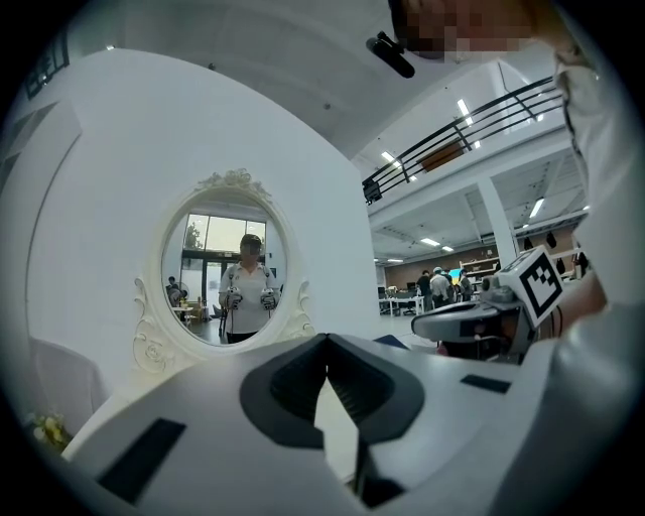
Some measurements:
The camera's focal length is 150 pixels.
In terms of distance to the camera, which is greater: the surface at (290, 336) or the surface at (350, 147)?
Answer:
The surface at (350, 147).
Verify: the surface at (450, 267) has smaller depth from the camera than the surface at (444, 152). (Y/N)
Answer:
N.
How far are the surface at (387, 285) and the surface at (373, 264) from each other? [m]
Answer:
4.73 meters.
whats closer to the camera the surface at (387, 285) or the surface at (373, 264)
Answer:
The surface at (373, 264).
What's the camera depth reading for the surface at (403, 186)? [m]
Answer:
2.38 meters.
distance the surface at (290, 336) and the surface at (450, 267)
[m]
Answer:
6.11 meters.
